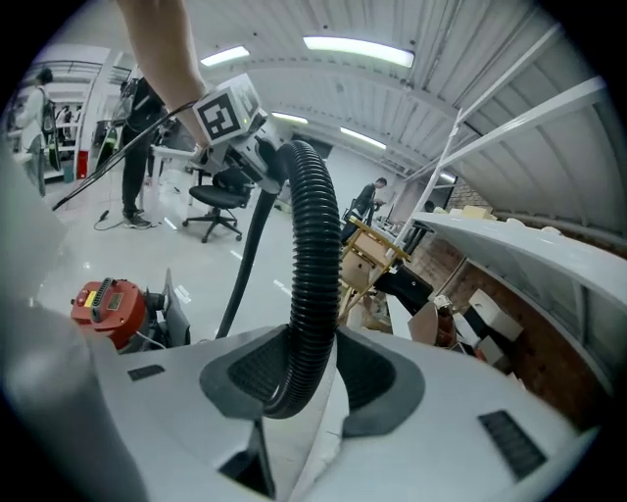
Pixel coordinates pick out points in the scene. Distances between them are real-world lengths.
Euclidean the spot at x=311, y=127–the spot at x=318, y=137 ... 0.53 metres.
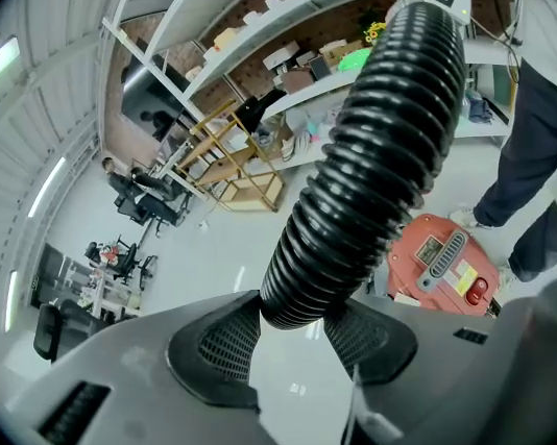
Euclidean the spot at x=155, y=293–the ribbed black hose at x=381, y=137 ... 2.73 metres.
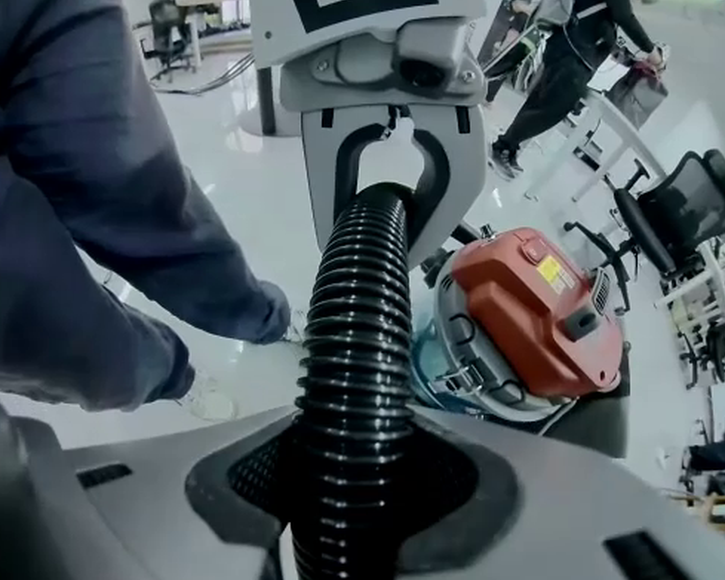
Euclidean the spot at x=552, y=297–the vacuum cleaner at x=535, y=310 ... 0.03 metres.
